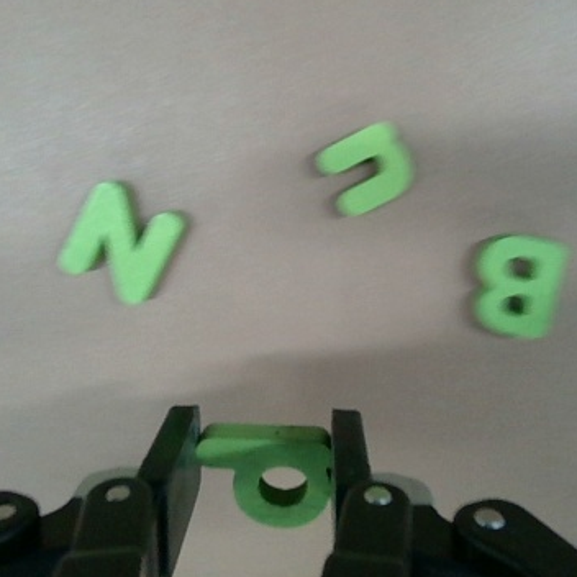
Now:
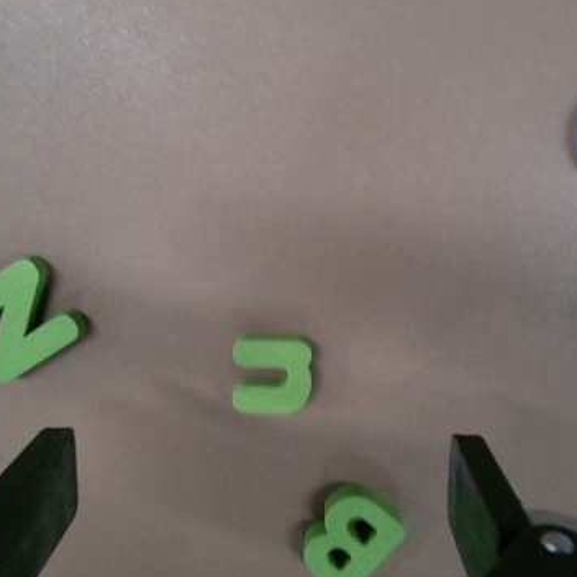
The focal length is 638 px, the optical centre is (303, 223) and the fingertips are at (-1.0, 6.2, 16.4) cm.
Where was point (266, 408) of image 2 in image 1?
[378, 200]
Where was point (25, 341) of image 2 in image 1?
[139, 253]
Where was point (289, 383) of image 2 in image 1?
[388, 164]
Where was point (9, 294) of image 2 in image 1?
[102, 220]
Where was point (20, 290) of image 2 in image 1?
[110, 211]
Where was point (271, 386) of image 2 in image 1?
[372, 176]
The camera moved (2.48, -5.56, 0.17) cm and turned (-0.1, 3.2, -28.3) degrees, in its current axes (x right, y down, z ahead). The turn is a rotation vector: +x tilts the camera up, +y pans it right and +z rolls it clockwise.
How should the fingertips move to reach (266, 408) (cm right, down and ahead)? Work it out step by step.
Match in image 1: (378, 200)
Lens distortion: small
Corrected for the turn = (378, 200) rotated by (0.1, -3.2, 28.3) degrees = (346, 229)
Disparity in y = 229 − 408 = -179 px
Pixels from centre = 229 − 223 = 6 px
Depth = (focal length × move down − pixels from centre × move ahead) / disparity = (638 × (-5.56) − 6 × 0.17) / (-179) = (-3547.28 − 1.02) / (-179) = -3548.3 / (-179) = 19.8 cm
Right of the camera = (x − centre x) × depth / focal length = (266 − 303) × 19.8 / 638 = -1.1 cm
Down from the camera = (y − centre y) × depth / focal length = (408 − 223) × 19.8 / 638 = 5.7 cm
Offset = (right, down, depth) − fingertips = (-1.1, 5.7, 19.8) − (-1.0, 6.2, 16.4) = (-0.1, -0.5, 3.4) cm
Between the fingers? no
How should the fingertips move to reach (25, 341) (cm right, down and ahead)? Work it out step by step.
Match in image 1: (139, 253)
Lens distortion: small
Corrected for the turn = (139, 253) rotated by (0.1, -3.2, 28.3) degrees = (108, 161)
Disparity in y = 161 − 341 = -180 px
Pixels from centre = 161 − 223 = -62 px
Depth = (focal length × move down − pixels from centre × move ahead) / disparity = (638 × (-5.56) − (-62) × 0.17) / (-180) = (-3547.28 − (-10.54)) / (-180) = -3536.74 / (-180) = 19.6 cm
Right of the camera = (x − centre x) × depth / focal length = (25 − 303) × 19.6 / 638 = -8.5 cm
Down from the camera = (y − centre y) × depth / focal length = (341 − 223) × 19.6 / 638 = 3.6 cm
Offset = (right, down, depth) − fingertips = (-8.5, 3.6, 19.6) − (-1.0, 6.2, 16.4) = (-7.5, -2.6, 3.2) cm
Between the fingers? no
